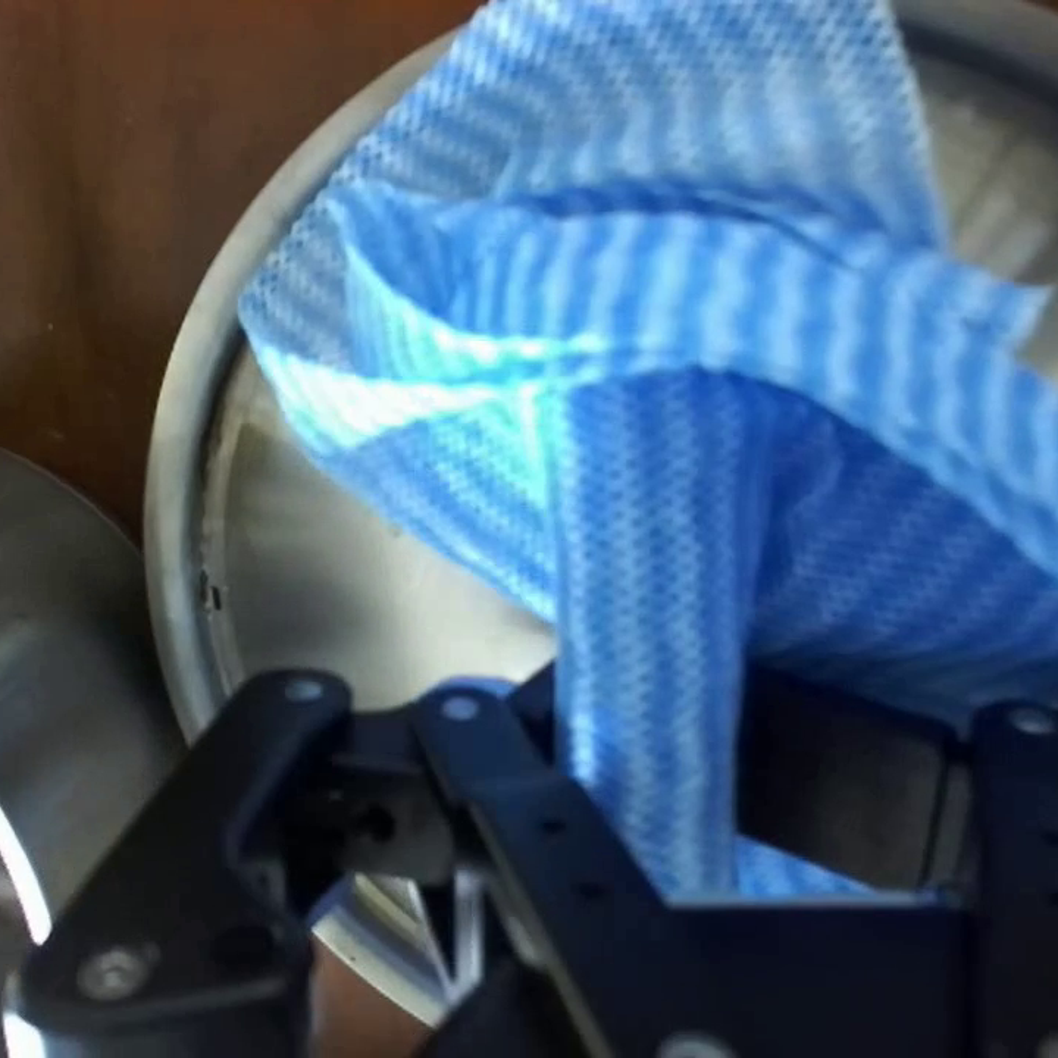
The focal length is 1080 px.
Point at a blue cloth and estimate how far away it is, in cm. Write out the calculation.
Position in the image: (632, 340)
Edges: (559, 662), (1013, 286)
Span in pixels = sqrt((1013 - 559)^2 + (662 - 286)^2) = 589 px
Physical span ≈ 6.9 cm
Depth = focal length * physical span / span in pixels = 1080 * 6.9 / 589 = 12.7 cm
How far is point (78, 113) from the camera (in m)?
0.217
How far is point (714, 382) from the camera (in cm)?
12.0
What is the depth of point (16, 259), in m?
0.233
